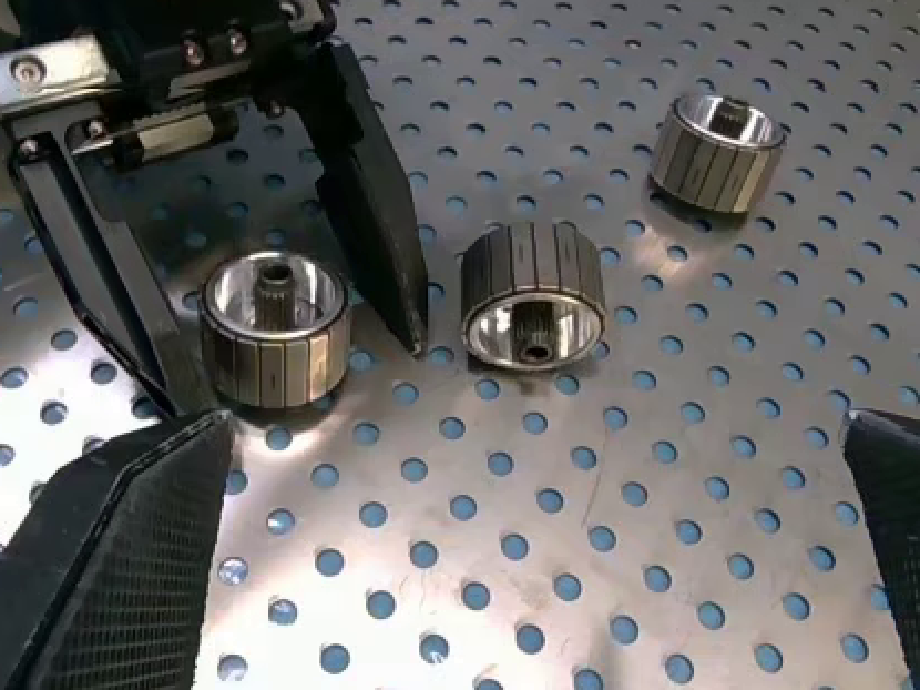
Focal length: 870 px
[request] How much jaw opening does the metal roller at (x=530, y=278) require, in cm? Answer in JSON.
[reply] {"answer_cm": 3.3}
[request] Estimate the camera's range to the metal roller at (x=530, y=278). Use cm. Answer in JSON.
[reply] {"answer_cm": 20.2}
